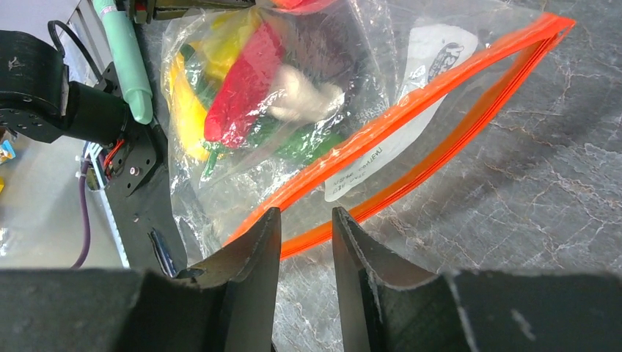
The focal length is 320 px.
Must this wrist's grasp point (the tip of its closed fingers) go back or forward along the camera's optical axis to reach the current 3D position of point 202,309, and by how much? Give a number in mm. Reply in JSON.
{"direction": "back", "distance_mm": 102}

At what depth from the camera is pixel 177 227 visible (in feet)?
1.057

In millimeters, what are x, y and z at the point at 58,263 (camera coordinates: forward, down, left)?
(430, 118, 344)

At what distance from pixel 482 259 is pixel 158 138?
34.0 centimetres

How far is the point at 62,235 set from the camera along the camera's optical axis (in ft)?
1.432

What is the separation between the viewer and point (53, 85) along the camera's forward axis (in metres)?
0.304

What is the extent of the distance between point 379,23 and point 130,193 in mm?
320

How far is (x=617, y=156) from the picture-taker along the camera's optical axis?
0.166m

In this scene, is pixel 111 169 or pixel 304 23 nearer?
pixel 304 23

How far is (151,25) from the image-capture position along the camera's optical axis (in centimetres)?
41.3

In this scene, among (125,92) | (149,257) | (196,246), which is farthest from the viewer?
(125,92)

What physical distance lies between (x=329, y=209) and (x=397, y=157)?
6.5 centimetres

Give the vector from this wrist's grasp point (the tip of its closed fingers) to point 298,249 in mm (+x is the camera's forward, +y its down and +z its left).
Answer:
(88, 37, 7)

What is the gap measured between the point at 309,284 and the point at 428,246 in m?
0.093

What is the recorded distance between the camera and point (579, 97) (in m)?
0.178

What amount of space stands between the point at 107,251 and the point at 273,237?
35.6 centimetres

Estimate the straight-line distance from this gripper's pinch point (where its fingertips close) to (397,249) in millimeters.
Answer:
94

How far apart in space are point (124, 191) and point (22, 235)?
0.283 metres

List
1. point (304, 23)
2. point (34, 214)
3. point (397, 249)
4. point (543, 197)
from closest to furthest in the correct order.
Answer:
point (543, 197) → point (397, 249) → point (304, 23) → point (34, 214)

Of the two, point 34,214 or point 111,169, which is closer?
point 111,169

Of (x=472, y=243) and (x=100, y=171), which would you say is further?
(x=100, y=171)

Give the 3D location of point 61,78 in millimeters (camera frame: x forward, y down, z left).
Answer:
(318, -100, 251)

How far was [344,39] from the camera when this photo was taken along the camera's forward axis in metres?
0.249

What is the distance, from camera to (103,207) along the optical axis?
0.396 meters

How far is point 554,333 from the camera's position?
0.030 meters

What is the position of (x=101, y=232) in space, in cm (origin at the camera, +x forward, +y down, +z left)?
(39.0, 6.9, 25.8)

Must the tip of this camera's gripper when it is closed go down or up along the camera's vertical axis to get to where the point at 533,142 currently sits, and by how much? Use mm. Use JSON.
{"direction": "up", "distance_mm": 37}
